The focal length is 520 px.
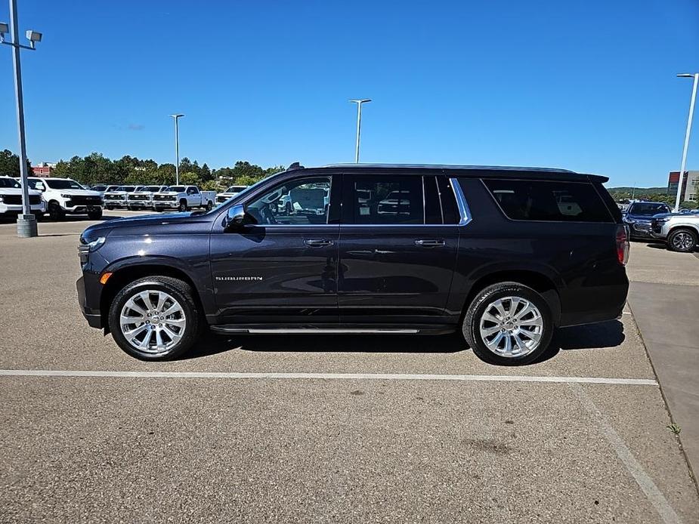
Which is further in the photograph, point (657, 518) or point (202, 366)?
point (202, 366)

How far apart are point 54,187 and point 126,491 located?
24.1 metres

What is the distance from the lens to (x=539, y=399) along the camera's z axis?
409cm

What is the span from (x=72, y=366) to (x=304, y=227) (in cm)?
243

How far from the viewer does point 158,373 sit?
14.9 feet

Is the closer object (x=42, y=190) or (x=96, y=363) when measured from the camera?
(x=96, y=363)

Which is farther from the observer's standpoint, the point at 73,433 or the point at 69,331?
the point at 69,331

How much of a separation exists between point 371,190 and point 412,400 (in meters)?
1.91

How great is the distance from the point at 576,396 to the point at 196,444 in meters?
2.94

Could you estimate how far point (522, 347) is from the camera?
16.0 ft

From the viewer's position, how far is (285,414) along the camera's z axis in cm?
374

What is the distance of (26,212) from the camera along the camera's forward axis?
1564cm

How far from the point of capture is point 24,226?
15.4 metres

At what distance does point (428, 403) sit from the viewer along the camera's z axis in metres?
3.99

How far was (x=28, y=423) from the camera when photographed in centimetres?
353

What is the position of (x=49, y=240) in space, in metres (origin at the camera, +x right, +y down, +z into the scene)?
(-8.58, -0.62, 14.84)

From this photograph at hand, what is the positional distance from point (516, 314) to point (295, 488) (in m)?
2.83

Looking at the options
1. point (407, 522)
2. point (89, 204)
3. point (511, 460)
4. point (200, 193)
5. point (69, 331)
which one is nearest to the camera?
point (407, 522)

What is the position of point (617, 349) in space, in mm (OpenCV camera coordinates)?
(2813, 926, 5453)

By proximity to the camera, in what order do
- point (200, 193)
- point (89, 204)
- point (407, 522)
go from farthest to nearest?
1. point (200, 193)
2. point (89, 204)
3. point (407, 522)

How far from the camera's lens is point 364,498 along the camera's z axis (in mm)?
2756

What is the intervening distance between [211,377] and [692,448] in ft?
11.7

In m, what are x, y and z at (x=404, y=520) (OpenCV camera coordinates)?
(0.27, 1.29, 2.58)
